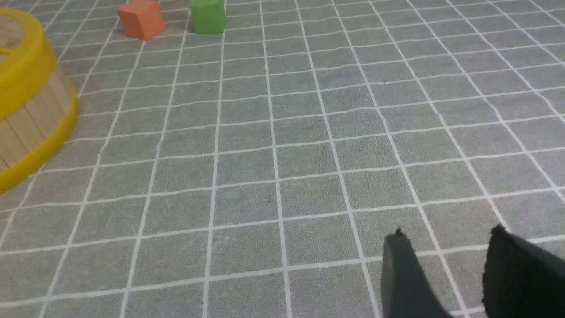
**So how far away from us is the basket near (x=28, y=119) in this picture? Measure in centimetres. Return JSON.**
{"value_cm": 32.4}

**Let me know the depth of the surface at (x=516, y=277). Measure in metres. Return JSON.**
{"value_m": 0.090}

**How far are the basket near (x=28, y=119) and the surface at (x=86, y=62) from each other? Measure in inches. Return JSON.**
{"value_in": 6.9}

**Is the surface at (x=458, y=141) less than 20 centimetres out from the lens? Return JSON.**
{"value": false}

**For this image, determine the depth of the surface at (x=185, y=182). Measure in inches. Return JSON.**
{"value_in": 12.3}

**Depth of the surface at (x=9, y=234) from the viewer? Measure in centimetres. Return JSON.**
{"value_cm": 28.8}

